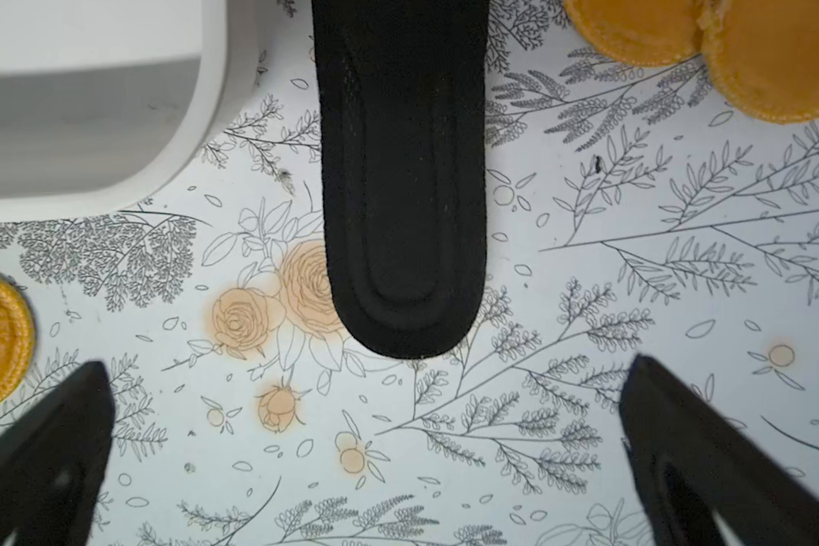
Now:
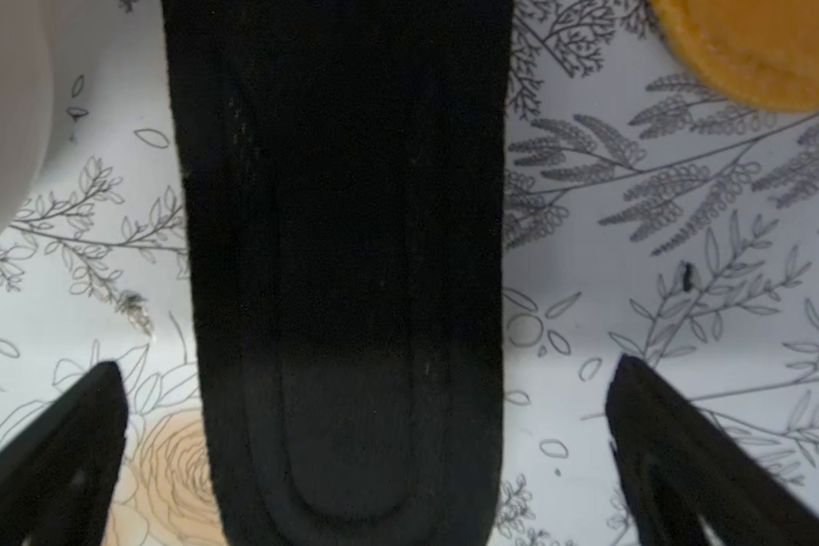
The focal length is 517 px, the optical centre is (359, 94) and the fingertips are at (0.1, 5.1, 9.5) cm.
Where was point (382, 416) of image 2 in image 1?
[420, 238]
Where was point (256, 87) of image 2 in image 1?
[357, 55]
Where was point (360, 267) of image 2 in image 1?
[408, 151]
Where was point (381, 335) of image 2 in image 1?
[420, 191]
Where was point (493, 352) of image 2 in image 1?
[482, 203]
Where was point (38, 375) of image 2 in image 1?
[231, 217]
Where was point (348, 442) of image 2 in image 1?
[401, 253]
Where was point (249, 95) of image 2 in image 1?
[353, 59]
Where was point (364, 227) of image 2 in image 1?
[410, 129]
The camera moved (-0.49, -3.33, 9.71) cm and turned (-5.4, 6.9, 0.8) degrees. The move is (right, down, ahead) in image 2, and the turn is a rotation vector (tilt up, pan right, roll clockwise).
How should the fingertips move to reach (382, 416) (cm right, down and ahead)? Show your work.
Match in image 1: (420, 238)
Lens distortion: small
With the camera's turn undone = (420, 238) rotated by (5.4, -6.9, -0.8) degrees = (358, 185)
Shift in y = 185 - 416 = -231 px
Pixels from centre = 185 - 94 = 91 px
Depth = (focal length · move down - pixels from centre · move ahead) / shift = (517 · (-3.33) - 91 · 9.71) / (-231) = (-1721.61 - 883.61) / (-231) = -2605.22 / (-231) = 11.3 cm
Right of the camera ≈ 0.5 cm
Down from the camera ≈ 6.6 cm
From the fingertips = (right, down, depth) - fingertips = (0.5, 6.6, 11.3) - (0.1, 5.1, 9.5) = (0.4, 1.5, 1.8) cm
If I closed now, would that point be between the fingertips? no
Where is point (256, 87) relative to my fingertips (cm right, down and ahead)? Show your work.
Match in image 1: (357, 55)
Lens distortion: small
With the camera's turn undone = (357, 55) rotated by (5.4, -6.9, -0.8) degrees = (293, 5)
Shift in y = 5 - 87 = -82 px
Pixels from centre = 5 - 94 = -89 px
Depth = (focal length · move down - pixels from centre · move ahead) / shift = (517 · (-3.33) - (-89) · 9.71) / (-82) = (-1721.61 - (-864.19)) / (-82) = -857.42 / (-82) = 10.5 cm
Right of the camera = (x - centre x) · depth / focal length = (256 - 359) · 10.5 / 517 = -2.1 cm
Down from the camera = (y - centre y) · depth / focal length = (87 - 94) · 10.5 / 517 = -0.1 cm
From the fingertips = (right, down, depth) - fingertips = (-2.1, -0.1, 10.5) - (0.1, 5.1, 9.5) = (-2.2, -5.2, 1.0) cm
If I closed now, would that point be between the fingertips? no
